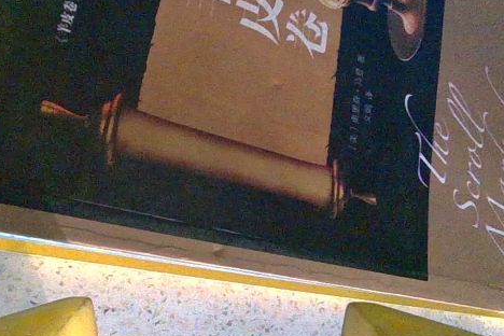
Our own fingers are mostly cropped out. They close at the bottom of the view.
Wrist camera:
<question>How far is it from the fingertips to the brown-black book at (223, 94) (centimetres)? Roughly is fine. Digits only.</question>
<answer>6</answer>
